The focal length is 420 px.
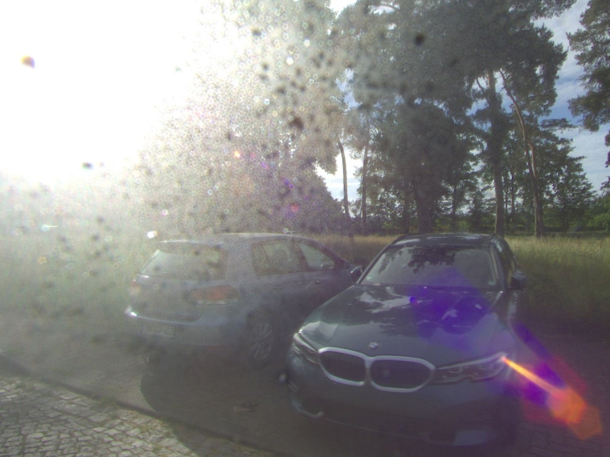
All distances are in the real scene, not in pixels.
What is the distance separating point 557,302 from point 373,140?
4.64 meters

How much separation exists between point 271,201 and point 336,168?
408 cm

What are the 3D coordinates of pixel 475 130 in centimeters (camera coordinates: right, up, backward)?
(461, 253, -1089)

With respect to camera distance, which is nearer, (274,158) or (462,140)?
(462,140)

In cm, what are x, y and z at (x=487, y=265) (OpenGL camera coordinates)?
(213, -42, -471)

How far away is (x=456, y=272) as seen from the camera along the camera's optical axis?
5.77 metres

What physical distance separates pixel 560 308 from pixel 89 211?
5637 cm

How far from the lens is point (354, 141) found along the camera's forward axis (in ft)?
28.0

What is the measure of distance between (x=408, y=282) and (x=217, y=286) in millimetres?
2324

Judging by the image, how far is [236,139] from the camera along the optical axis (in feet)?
83.0

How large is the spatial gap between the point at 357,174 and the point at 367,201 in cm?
366

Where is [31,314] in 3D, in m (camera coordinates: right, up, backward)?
(-4.58, -1.40, -7.55)

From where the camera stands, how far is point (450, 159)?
8.92 metres

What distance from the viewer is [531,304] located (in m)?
5.69

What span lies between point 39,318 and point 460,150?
337 inches

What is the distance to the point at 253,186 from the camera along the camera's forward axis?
85.0ft

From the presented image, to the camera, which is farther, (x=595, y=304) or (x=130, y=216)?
(x=130, y=216)

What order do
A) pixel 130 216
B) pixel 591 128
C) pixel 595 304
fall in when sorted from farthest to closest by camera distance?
pixel 130 216 > pixel 591 128 > pixel 595 304

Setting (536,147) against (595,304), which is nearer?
(595,304)

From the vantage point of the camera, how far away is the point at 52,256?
35.1 ft

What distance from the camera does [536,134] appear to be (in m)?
43.8

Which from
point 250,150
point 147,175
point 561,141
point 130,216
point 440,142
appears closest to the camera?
point 440,142

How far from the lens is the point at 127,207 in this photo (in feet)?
189
